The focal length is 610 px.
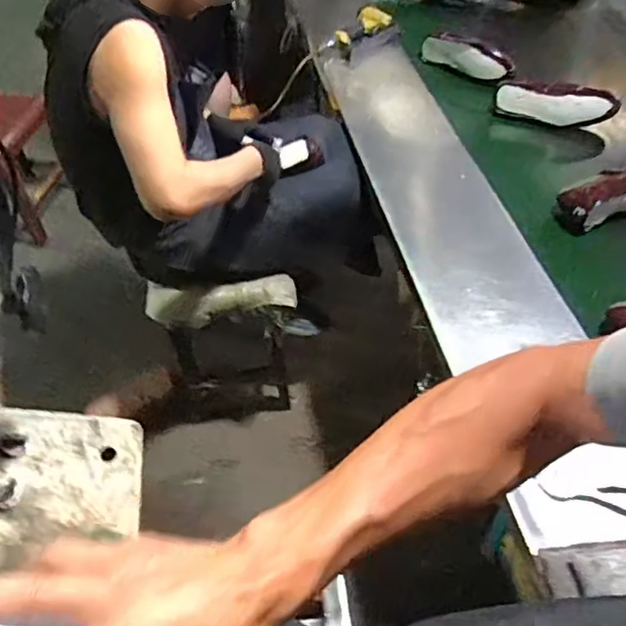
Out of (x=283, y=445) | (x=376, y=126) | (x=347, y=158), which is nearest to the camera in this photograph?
(x=347, y=158)

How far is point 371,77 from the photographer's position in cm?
165.8

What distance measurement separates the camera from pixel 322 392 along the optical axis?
1.698m

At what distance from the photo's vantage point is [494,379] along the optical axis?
0.416 m

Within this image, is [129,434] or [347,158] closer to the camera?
[129,434]

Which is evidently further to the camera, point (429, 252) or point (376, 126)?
point (376, 126)

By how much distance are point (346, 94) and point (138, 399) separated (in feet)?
3.414

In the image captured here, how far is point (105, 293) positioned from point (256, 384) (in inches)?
39.08

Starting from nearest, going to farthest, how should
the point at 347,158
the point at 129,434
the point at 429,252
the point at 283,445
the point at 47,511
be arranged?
1. the point at 47,511
2. the point at 129,434
3. the point at 429,252
4. the point at 347,158
5. the point at 283,445

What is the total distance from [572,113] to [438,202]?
1.485 ft

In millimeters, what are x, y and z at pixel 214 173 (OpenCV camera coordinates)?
(-159, -227, 977)

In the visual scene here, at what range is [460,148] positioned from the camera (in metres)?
1.348

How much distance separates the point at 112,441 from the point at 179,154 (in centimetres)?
44.4

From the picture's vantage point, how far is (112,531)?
2.311ft

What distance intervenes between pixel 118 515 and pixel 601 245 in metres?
0.989

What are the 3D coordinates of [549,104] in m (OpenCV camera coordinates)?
(0.534, -0.472, 1.373)

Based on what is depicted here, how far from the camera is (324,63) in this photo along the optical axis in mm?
1604

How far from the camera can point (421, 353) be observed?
1621mm

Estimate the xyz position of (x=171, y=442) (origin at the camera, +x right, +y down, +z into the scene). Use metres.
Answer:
(-0.366, 0.334, 1.570)

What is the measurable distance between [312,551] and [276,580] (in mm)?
27

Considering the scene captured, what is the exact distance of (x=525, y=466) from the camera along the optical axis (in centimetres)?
41.5

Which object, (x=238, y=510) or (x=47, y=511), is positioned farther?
(x=238, y=510)

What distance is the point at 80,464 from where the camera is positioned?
29.31 inches
